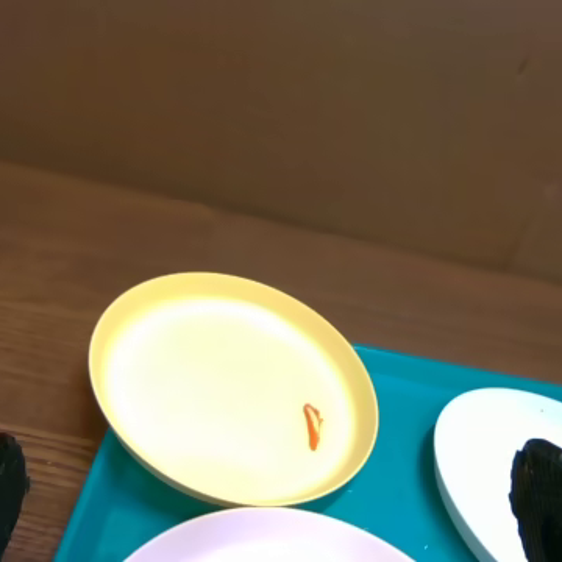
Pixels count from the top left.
Q: Would the tray near (130, 506) be cut away before the middle if you cropped the photo bit by bit from its right side?
A: No.
Q: To make the centring error on the tray near (130, 506) worse, should the camera be rotated right or left?
A: Right.
Q: If this photo were rotated a quarter turn anticlockwise, which part would the white plate near (490, 419) end up in, bottom or top?
A: Top.
